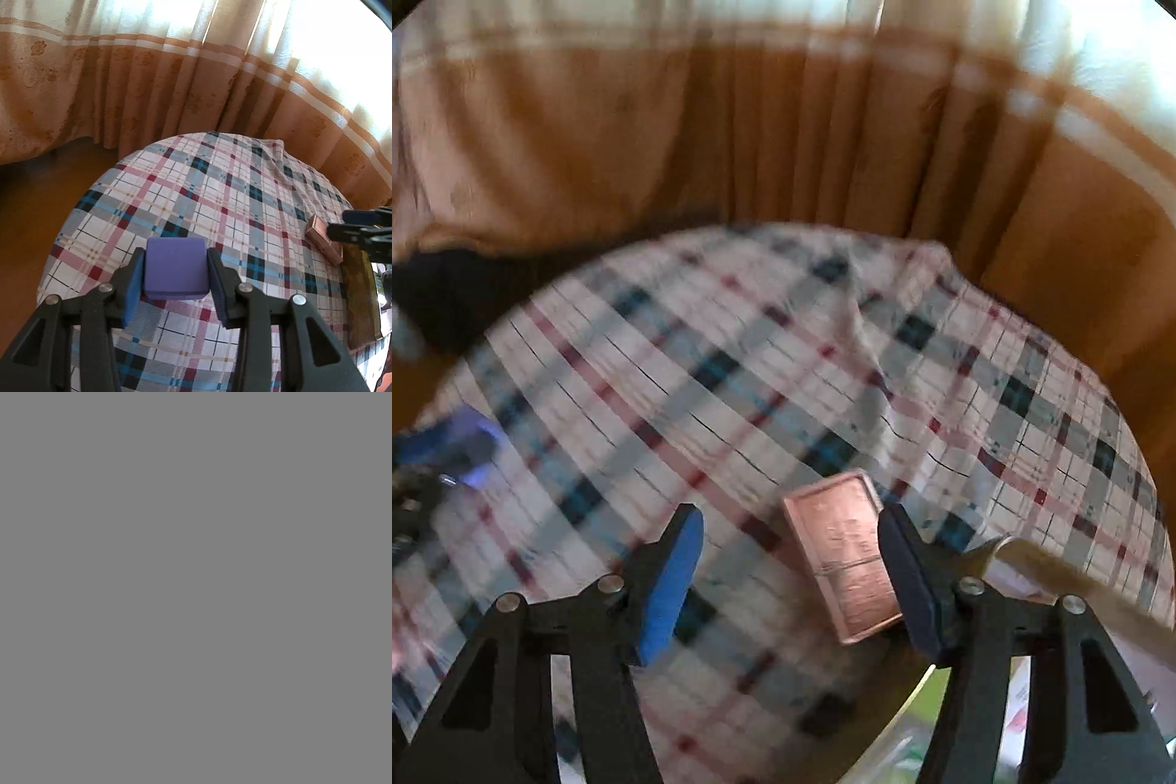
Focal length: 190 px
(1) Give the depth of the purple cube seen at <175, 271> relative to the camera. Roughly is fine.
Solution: About 4 inches
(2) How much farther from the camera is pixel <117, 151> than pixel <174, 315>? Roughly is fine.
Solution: About 40 inches
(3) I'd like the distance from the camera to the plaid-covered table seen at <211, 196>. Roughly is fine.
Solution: About 8 inches
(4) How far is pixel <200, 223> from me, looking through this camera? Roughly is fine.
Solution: About 7 inches
